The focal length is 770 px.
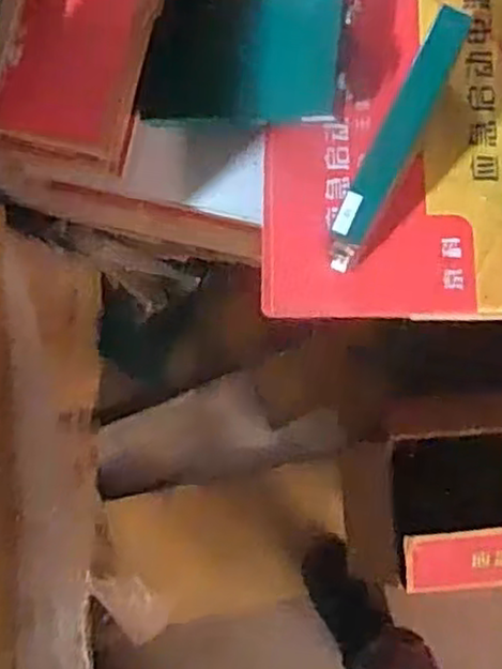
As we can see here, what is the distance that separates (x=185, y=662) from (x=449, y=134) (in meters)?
1.01

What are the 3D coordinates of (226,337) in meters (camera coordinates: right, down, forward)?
(-0.041, 0.004, 1.347)

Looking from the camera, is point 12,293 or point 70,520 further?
point 70,520

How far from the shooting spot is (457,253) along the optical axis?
72.1cm

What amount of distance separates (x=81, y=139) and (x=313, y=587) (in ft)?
2.95

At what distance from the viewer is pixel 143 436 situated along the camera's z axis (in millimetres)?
1365

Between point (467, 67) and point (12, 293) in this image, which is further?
point (12, 293)

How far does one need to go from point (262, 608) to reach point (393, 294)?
0.79 meters

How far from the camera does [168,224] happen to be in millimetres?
991

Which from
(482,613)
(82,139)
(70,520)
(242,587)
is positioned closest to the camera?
(82,139)

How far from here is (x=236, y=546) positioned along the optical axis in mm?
1357

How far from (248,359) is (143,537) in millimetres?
354

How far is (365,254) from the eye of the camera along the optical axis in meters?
0.73

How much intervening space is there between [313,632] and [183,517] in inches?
11.33

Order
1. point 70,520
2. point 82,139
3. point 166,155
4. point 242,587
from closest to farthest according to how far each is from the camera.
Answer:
point 82,139 < point 166,155 < point 70,520 < point 242,587

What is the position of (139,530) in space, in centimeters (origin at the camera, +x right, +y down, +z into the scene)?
(-18.8, 33.4, 137.1)

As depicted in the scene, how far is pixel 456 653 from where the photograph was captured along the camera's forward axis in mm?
1229

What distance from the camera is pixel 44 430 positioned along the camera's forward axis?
0.96 m

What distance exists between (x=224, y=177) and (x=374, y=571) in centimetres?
61.1

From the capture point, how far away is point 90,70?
675 mm

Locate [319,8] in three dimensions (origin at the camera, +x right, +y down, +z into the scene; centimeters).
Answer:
(6.9, -33.1, 75.3)

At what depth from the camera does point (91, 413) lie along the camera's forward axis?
1.19m

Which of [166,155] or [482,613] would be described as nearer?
[166,155]
